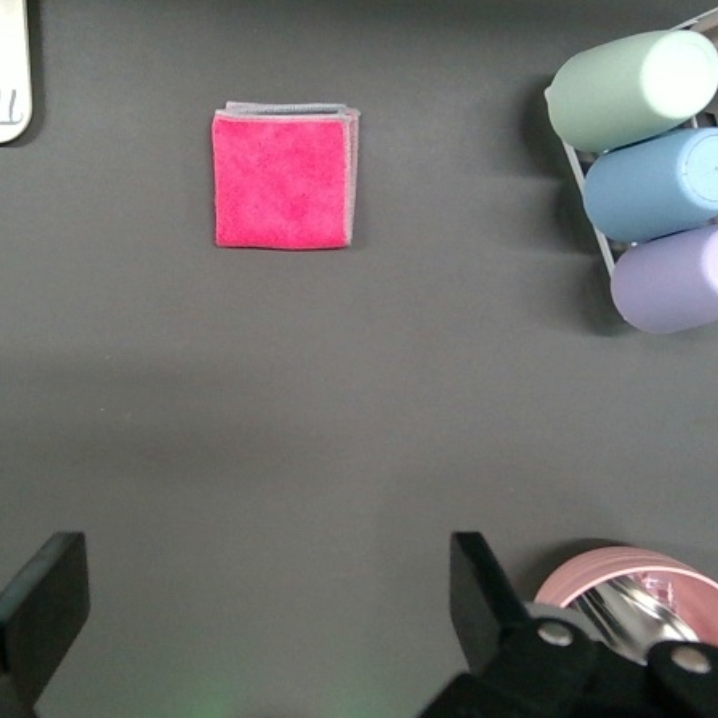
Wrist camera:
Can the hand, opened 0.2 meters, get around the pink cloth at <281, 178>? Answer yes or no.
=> Yes
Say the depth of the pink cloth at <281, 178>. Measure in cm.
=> 54 centimeters
